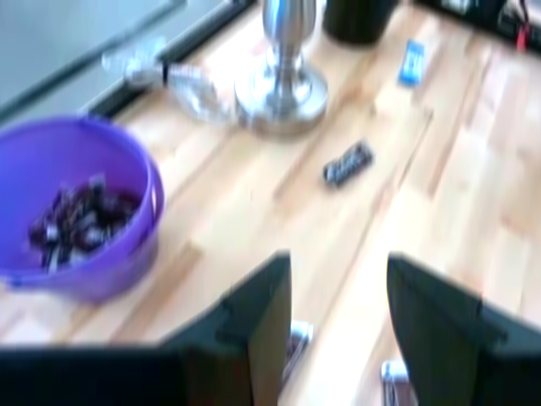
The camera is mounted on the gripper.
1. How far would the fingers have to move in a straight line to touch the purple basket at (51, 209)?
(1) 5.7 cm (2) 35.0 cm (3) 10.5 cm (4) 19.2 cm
2
